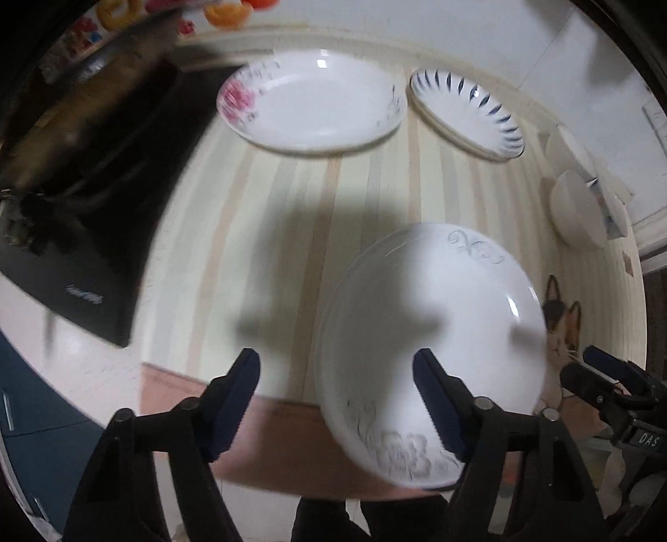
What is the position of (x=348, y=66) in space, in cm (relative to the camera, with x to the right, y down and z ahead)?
(1.6, -29.6, 25.7)

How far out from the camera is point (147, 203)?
7.48 inches

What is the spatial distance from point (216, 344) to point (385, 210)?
0.572 feet

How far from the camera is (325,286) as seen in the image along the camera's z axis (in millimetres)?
191

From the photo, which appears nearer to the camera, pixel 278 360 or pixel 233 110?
pixel 278 360

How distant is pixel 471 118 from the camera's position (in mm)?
255

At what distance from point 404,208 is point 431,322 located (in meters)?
0.100

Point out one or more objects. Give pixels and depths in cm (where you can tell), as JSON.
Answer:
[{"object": "flowered plate", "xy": [313, 104], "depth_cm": 23.5}, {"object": "striped counter cloth", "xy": [291, 208], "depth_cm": 20.3}, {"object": "stove", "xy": [84, 208]}]

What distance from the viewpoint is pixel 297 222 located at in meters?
0.201

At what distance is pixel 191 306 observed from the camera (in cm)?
17.9

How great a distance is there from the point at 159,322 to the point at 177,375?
46 mm

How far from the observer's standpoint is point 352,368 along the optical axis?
17.0 cm

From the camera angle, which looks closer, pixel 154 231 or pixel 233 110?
pixel 154 231

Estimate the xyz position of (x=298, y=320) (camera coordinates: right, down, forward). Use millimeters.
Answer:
(-28, 27, 184)

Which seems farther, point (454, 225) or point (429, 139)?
point (429, 139)

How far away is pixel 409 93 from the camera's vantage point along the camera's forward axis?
0.836 feet

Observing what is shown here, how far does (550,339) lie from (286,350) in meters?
0.265

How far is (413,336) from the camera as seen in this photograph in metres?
0.188
